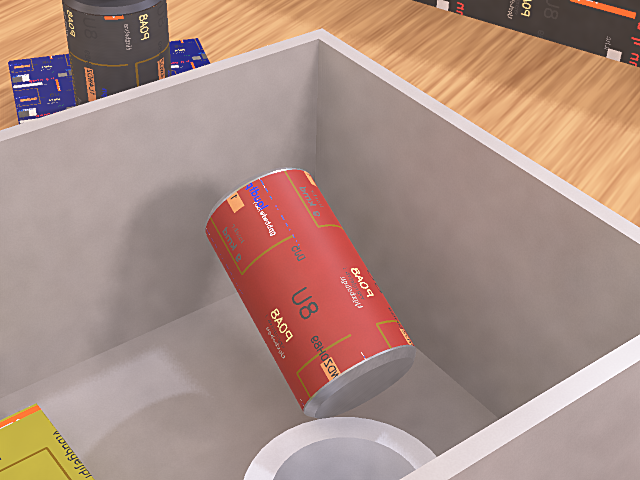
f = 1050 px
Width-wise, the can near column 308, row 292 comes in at 6.4 cm.
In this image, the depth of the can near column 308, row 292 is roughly 52.5 cm.
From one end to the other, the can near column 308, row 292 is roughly 13.2 cm.
